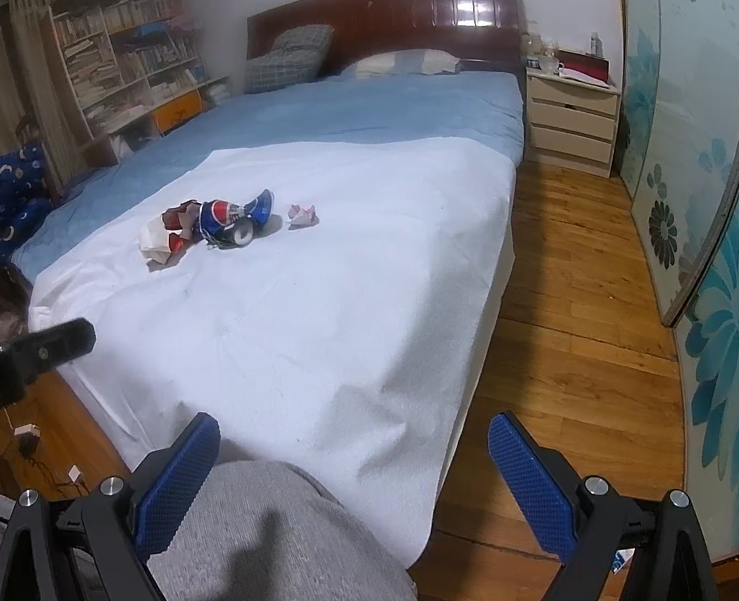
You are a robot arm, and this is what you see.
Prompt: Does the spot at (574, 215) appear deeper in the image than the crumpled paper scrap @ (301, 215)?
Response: yes

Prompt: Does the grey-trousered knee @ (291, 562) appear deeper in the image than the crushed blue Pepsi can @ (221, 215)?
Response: no

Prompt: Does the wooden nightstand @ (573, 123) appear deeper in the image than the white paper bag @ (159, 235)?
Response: yes

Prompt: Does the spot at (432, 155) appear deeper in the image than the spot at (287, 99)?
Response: no

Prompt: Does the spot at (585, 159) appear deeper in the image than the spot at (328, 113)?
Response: yes

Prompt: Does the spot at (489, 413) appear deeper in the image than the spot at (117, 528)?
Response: yes

